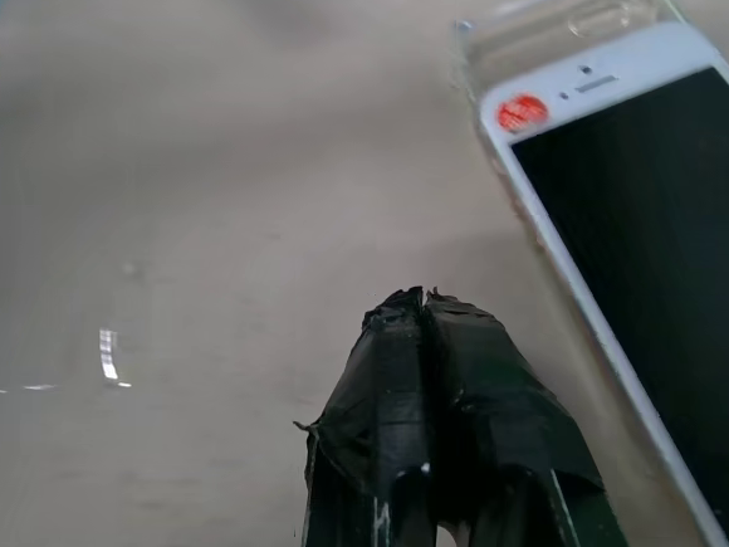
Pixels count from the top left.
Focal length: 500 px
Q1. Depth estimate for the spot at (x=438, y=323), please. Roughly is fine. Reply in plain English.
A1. 8 centimetres.

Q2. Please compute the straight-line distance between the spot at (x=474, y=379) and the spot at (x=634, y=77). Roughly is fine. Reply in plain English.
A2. I get 10 centimetres.

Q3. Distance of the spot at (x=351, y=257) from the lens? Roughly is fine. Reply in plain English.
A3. It's 13 centimetres away.

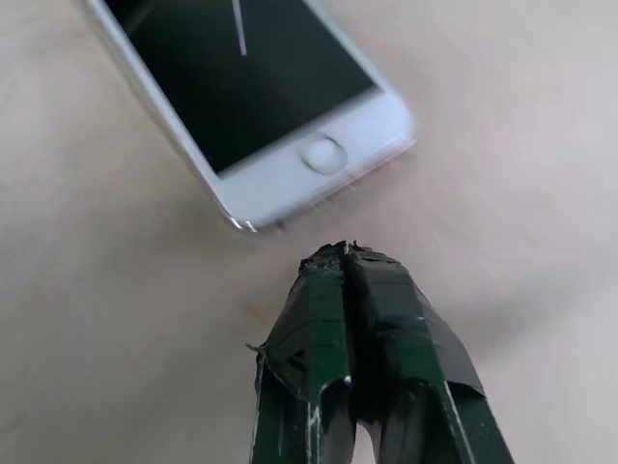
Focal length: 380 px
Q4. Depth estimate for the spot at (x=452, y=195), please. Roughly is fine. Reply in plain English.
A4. 11 centimetres.

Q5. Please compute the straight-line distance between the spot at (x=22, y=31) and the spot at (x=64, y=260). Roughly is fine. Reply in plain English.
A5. I get 8 centimetres.

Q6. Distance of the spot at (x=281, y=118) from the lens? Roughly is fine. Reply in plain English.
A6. It's 11 centimetres away.

